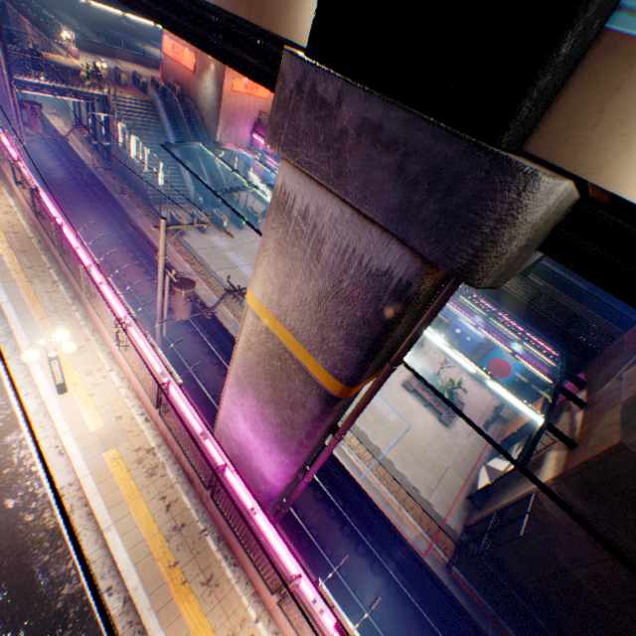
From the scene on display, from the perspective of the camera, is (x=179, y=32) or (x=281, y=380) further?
(x=179, y=32)

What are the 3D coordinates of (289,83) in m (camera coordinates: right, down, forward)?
(-0.41, -3.41, 4.63)

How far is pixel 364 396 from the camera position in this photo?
22.0ft

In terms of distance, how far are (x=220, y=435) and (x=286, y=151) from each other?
29.3 ft

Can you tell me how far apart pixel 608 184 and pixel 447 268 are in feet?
5.71

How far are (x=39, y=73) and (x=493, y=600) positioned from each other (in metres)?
45.8

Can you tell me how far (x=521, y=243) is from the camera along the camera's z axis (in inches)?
171

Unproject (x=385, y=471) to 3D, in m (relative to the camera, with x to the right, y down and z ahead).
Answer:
(3.67, 8.40, 17.39)

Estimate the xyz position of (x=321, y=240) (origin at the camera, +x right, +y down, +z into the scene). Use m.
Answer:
(0.06, -1.25, 5.16)

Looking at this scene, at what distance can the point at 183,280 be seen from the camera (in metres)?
12.4

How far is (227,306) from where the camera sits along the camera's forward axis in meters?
22.7

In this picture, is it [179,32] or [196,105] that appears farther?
[196,105]

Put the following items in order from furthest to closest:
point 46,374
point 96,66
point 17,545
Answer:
point 96,66 > point 46,374 > point 17,545

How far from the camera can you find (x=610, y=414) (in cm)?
1298

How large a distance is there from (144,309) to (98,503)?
53.0 ft

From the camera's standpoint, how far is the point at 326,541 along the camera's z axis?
15.1 metres

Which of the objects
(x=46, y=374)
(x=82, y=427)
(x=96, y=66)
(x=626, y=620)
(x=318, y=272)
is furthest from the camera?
(x=96, y=66)

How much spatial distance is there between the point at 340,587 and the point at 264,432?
35.1ft

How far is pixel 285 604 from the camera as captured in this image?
6.19 metres

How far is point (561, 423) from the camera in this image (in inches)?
640

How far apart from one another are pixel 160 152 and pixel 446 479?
119ft

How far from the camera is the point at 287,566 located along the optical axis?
7594 millimetres
